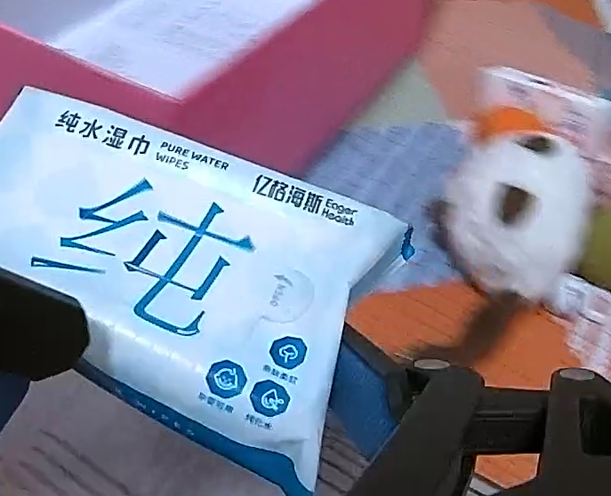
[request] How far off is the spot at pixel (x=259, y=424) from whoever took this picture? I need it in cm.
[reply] roughly 12.8cm
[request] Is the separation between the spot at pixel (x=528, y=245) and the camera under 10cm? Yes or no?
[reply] no
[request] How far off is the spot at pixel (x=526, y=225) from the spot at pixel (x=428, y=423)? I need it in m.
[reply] roughly 0.222m
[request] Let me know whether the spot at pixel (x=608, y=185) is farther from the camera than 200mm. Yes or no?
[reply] yes
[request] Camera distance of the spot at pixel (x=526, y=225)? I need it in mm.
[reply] roughly 289mm
